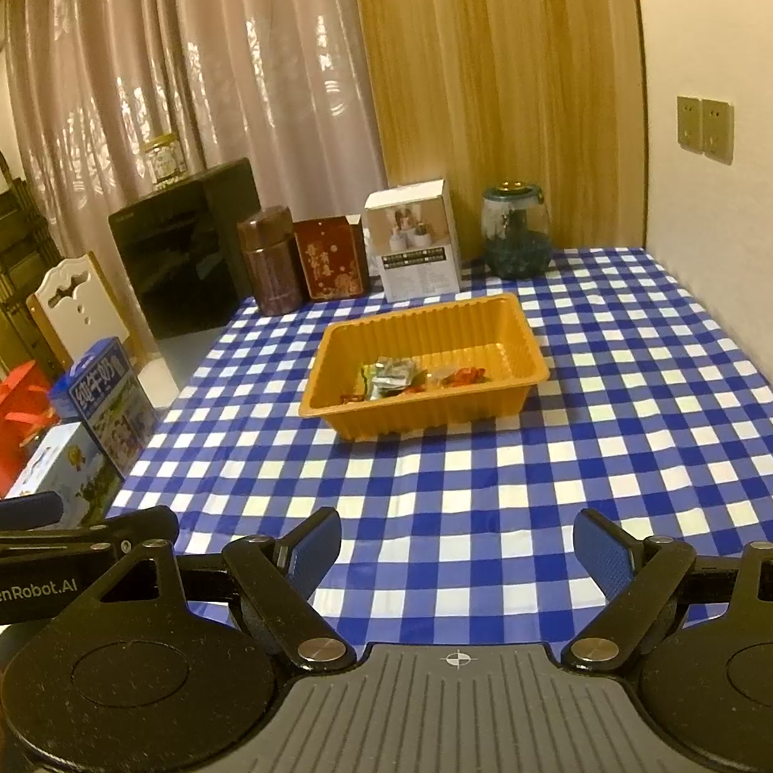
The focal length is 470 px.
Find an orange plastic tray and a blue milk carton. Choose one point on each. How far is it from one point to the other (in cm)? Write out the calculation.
Orange plastic tray: pixel (488, 331), depth ~ 65.3 cm
Blue milk carton: pixel (101, 393), depth ~ 86.1 cm
Difference across the image ~ 88.3 cm
Depth difference = 86.1 - 65.3 = 20.8 cm
Total distance = sqrt(difference across the image**2 + depth difference**2) = sqrt(88.3**2 + 20.8**2) = 90.7 cm
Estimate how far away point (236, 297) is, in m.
1.021
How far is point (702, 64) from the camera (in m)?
0.481
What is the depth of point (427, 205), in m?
0.713
